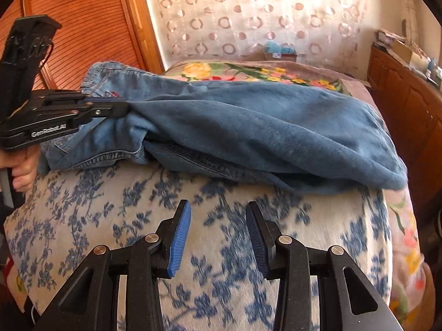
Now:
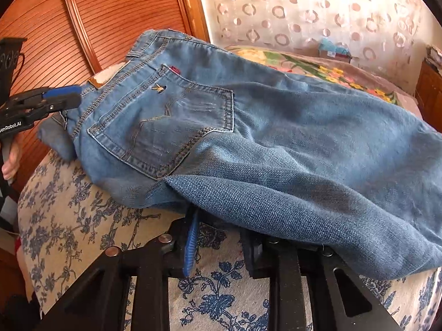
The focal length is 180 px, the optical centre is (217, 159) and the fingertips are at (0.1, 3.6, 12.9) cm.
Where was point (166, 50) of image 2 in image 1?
[108, 79]
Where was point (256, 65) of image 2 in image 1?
[172, 82]
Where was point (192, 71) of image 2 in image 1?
[126, 93]
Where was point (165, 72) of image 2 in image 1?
[108, 97]
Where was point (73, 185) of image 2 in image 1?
[48, 190]
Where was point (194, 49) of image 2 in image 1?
[128, 75]
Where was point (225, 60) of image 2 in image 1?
[149, 81]
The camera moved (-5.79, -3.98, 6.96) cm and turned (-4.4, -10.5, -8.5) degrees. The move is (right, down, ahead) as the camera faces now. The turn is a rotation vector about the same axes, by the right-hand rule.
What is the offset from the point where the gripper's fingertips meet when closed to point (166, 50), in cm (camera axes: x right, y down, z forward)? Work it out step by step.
Match in image 1: (108, 79)
Lens distortion: too large to triangulate
Depth by eye ≈ 25.1 cm
Right of the camera ≈ -8.6 cm
Down from the camera ≈ -18.2 cm
From the fingertips = (right, down, depth) - fingertips = (-8.6, -18.2, 25.1) - (0.1, 3.6, 12.9) = (-8.7, -21.8, 12.2) cm
Is that point where the fingertips would close? no
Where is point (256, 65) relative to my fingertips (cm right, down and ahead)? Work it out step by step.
Match in image 1: (172, 82)
Lens distortion: too large to triangulate
Depth by eye ≈ 20.5 cm
Right of the camera ≈ 5.0 cm
Down from the camera ≈ -12.1 cm
From the fingertips = (right, down, depth) - fingertips = (5.0, -12.1, 20.5) - (0.1, 3.6, 12.9) = (4.9, -15.7, 7.6) cm
Is that point where the fingertips would close? no
